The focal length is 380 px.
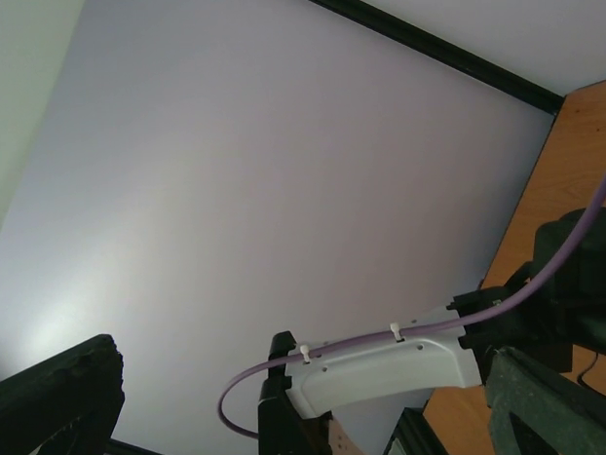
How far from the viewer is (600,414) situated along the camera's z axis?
0.061 metres

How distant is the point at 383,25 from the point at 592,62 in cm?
36.9

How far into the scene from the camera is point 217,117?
2.455ft

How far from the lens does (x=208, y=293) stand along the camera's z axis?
78.5 centimetres

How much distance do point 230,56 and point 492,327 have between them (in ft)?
2.172

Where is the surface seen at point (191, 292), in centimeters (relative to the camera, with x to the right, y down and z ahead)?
(-22.8, 13.4, 78.1)

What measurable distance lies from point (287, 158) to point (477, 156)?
0.406 meters

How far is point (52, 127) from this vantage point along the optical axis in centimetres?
71.9

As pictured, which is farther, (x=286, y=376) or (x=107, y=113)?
(x=107, y=113)

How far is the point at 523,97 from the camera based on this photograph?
79.1cm

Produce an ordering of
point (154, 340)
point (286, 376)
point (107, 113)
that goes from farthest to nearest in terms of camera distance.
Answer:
1. point (154, 340)
2. point (107, 113)
3. point (286, 376)

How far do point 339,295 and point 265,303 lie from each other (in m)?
0.158

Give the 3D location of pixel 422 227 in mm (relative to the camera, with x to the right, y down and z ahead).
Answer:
(256, 0, 818)

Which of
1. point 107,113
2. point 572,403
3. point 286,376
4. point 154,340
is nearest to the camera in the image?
point 572,403

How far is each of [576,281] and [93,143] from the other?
78.3 centimetres

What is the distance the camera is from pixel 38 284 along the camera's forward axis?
74.8 centimetres

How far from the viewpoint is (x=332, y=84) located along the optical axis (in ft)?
2.518

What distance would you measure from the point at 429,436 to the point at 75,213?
2.681 ft

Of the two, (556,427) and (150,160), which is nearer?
(556,427)

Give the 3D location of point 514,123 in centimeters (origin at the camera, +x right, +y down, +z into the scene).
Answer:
(45.3, -22.3, 80.7)

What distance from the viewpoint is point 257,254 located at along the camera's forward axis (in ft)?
2.583

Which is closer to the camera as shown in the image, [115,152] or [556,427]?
[556,427]

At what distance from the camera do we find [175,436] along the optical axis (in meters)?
0.814
